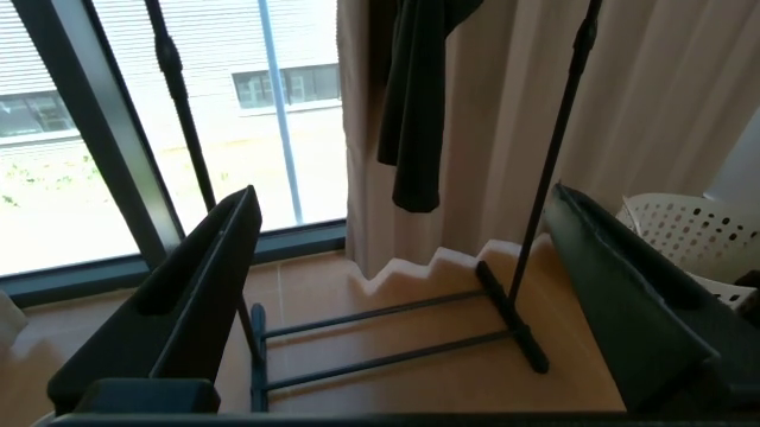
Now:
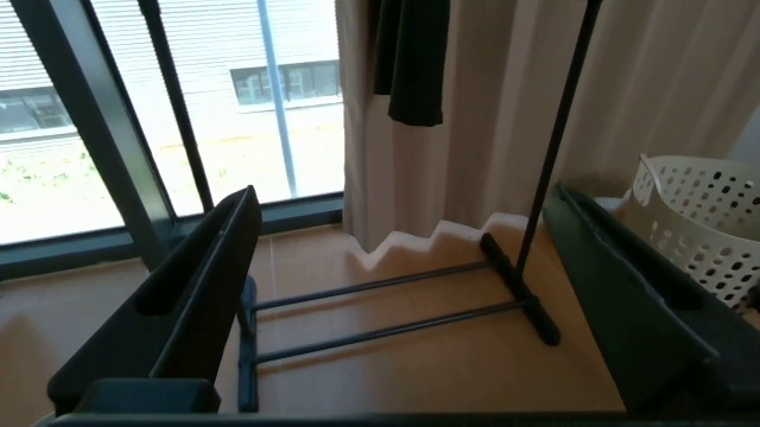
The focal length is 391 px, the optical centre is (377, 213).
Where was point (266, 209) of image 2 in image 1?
[274, 236]
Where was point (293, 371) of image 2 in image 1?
[302, 399]
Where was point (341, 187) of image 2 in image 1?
[344, 215]
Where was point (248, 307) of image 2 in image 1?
[258, 335]
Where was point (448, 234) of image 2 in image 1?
[445, 261]
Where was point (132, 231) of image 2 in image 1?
[149, 263]
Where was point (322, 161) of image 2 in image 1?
[326, 191]
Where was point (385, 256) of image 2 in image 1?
[385, 283]
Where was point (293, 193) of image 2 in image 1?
[299, 220]
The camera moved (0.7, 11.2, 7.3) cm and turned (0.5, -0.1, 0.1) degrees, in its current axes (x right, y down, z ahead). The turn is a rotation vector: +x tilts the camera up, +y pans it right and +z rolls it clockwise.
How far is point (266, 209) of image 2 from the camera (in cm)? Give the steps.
Match in image 1: (274, 236)
Lens distortion: small
Without the rotation = (274, 236) rotated by (-0.5, 0.1, -0.1) degrees = (275, 240)
Parallax in y = 240 − 209 = 31 px
Pixels from centre = 240 − 213 = 27 px
Depth = (focal length × move down − pixels from centre × move ahead) ÷ parallax = (391 × 11.2 − 27 × 7.3) ÷ 31 = (4379.2 − 197.1) ÷ 31 = 4182.1 ÷ 31 = 134.9 cm
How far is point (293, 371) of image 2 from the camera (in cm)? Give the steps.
Match in image 1: (302, 399)
Lens distortion: small
Without the rotation = (302, 399) rotated by (-0.5, 0.1, -0.1) degrees = (303, 403)
Parallax in y = 403 − 371 = 32 px
Pixels from centre = 403 − 213 = 190 px
Depth = (focal length × move down − pixels from centre × move ahead) ÷ parallax = (391 × 11.2 − 190 × 7.3) ÷ 32 = (4379.2 − 1387) ÷ 32 = 2992.2 ÷ 32 = 93.5 cm
